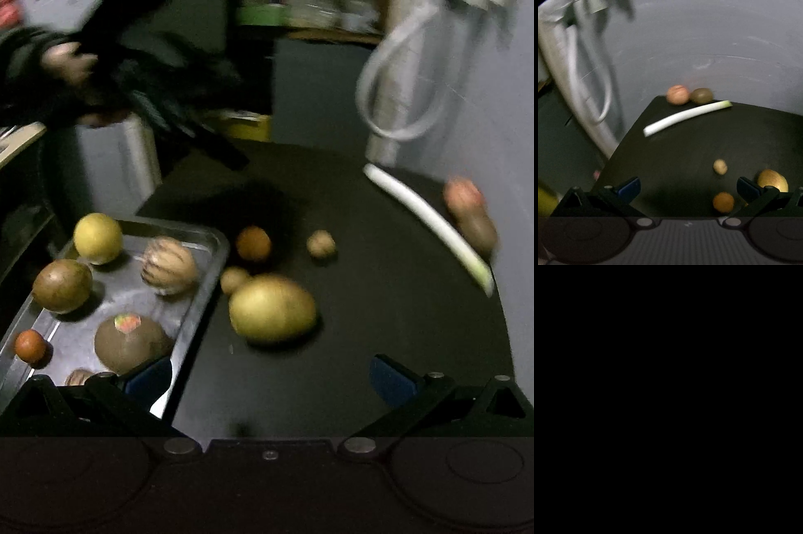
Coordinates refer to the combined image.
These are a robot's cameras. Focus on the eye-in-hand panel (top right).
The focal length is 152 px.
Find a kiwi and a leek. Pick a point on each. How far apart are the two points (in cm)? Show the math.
Kiwi: at (701, 95), depth ~ 40.6 cm
Leek: at (687, 117), depth ~ 40.1 cm
Gap across the image ~ 7.5 cm
Depth gap = 40.6 - 40.1 = 0.5 cm
Total distance = sqrt(gap across the image**2 + depth gap**2) = sqrt(7.5**2 + 0.5**2) = 7.5 cm
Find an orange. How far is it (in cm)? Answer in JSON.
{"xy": [723, 202], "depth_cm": 23.6}
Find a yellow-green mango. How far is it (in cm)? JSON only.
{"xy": [771, 180], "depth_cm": 22.2}
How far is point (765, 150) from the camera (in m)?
0.32
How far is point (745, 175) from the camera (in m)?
0.29
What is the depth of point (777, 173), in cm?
23.3
